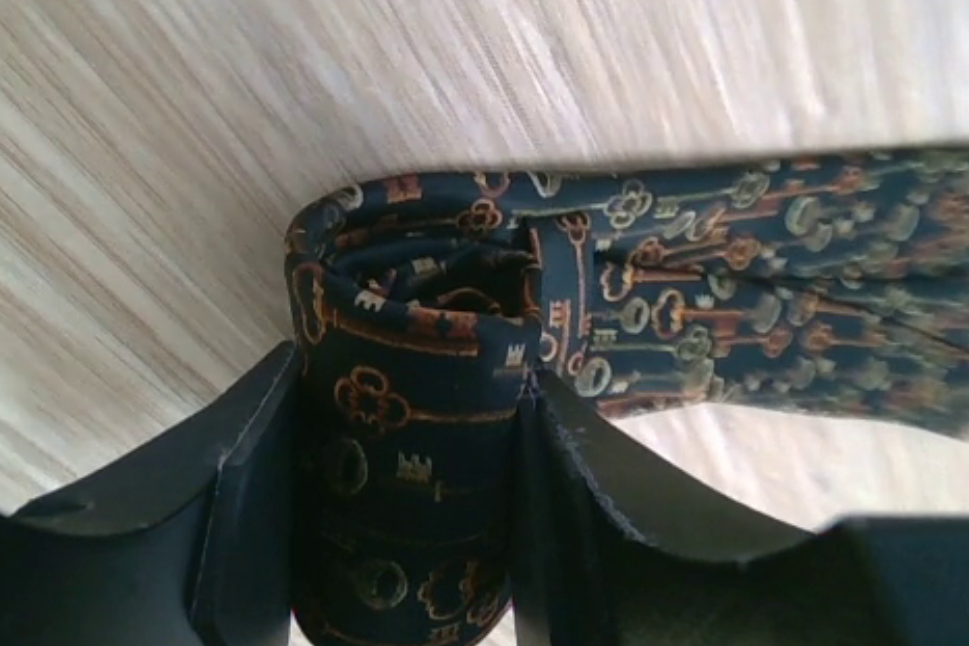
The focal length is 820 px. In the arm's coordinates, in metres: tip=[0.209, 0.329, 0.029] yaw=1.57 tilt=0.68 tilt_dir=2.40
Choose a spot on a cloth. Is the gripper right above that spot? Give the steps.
Cloth: at (835, 285)
Spot straight below the gripper: (363, 327)
Offset right in the picture ≈ 0.146 m
Offset up in the picture ≈ -0.019 m (measured parallel to the ground, though from here the point appears above the landing spot)
Picture right, in the arm's axes = (cos(yaw), sin(yaw)) = (cos(1.57), sin(1.57)) = (0.001, 1.000)
Picture up, in the arm's axes = (-sin(yaw), cos(yaw)) = (-1.000, 0.001)
Move = offset right × picture right + offset up × picture up = 0.146 × (0.001, 1.000) + (-0.019) × (-1.000, 0.001) = (0.019, 0.146) m
New position = tip + move = (0.209, 0.329) + (0.019, 0.146) = (0.228, 0.475) m
Distance to move = √(0.019² + 0.146²) = 0.147 m
Lined up (within 0.02 m)? 0.147 ≥ 0.02, so no
